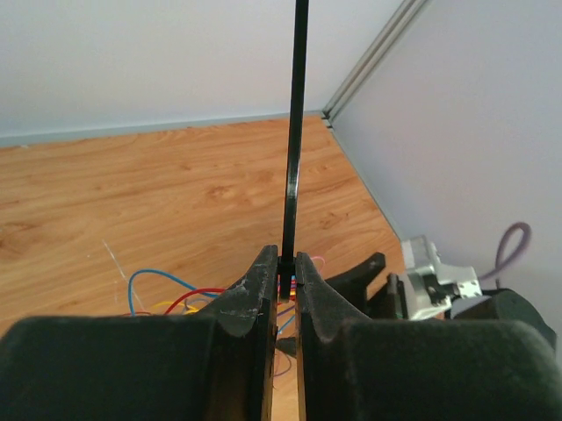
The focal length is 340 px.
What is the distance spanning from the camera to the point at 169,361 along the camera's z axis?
1.22 inches

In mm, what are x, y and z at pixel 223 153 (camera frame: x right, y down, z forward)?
(-124, -118, 678)

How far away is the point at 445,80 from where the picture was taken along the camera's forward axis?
0.691 meters

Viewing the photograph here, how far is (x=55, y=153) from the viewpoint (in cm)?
52.9

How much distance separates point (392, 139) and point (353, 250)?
11.77 inches

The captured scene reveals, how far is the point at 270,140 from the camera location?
0.756 m

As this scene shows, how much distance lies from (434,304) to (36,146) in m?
0.588

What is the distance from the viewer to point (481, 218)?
27.61 inches

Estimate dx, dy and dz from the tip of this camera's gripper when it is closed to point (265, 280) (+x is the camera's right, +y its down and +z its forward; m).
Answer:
(-0.006, 0.002, -0.045)

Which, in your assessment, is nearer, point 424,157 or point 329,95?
point 424,157

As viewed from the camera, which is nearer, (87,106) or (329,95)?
(87,106)

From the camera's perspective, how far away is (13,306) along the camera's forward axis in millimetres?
413

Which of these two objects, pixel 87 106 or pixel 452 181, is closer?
pixel 87 106

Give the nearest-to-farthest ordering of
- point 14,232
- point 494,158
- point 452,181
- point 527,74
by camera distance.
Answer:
1. point 14,232
2. point 527,74
3. point 494,158
4. point 452,181

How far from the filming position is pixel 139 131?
61.9cm

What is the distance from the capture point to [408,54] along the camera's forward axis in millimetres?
736

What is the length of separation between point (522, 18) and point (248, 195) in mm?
562

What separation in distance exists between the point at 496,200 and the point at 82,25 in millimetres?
747

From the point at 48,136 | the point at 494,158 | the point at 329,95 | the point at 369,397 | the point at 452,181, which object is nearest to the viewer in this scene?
the point at 369,397

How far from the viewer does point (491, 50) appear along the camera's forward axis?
618 mm

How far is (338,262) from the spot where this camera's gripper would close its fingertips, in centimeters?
53.9

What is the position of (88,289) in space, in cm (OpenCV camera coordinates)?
(-26.7, 10.3, 45.8)

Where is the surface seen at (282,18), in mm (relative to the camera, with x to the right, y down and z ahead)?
(-7, -333, 582)

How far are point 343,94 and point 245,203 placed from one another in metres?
0.430

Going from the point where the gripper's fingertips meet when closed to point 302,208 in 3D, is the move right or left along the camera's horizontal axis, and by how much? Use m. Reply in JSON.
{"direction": "right", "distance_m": 0.033}

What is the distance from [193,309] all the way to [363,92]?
64.7 centimetres

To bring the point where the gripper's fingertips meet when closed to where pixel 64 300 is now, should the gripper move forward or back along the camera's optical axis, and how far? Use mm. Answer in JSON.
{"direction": "forward", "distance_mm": 291}
